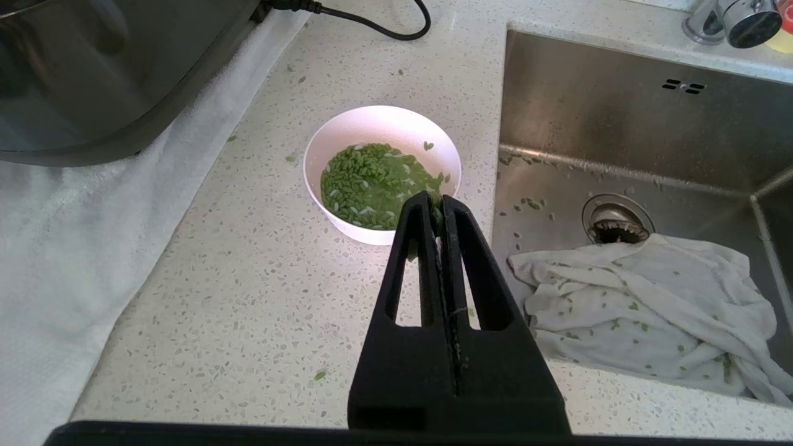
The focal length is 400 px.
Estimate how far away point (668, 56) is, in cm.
51.5
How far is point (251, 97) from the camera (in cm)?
41.5
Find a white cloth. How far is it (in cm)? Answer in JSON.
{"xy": [651, 308], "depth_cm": 50.7}
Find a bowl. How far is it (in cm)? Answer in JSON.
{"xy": [394, 126], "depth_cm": 36.0}
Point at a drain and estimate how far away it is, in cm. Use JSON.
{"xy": [615, 218], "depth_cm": 63.4}
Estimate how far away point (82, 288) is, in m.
0.308
